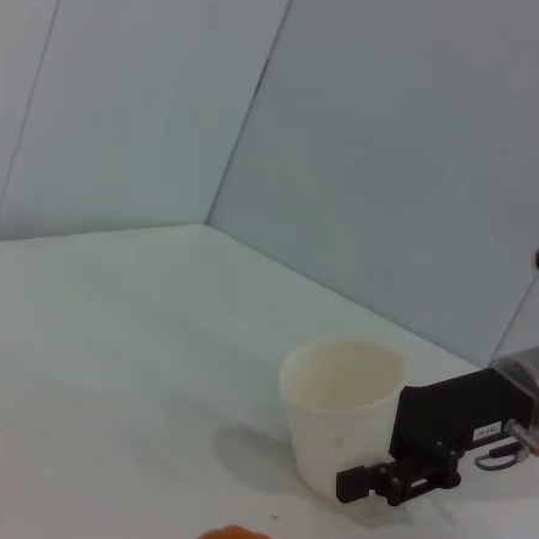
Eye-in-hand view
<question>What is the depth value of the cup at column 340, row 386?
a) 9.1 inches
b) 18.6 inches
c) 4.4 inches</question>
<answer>b</answer>
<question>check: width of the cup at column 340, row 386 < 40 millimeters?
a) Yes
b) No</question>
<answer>b</answer>
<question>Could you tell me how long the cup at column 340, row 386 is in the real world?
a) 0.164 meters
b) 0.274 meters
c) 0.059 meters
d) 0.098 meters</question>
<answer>d</answer>
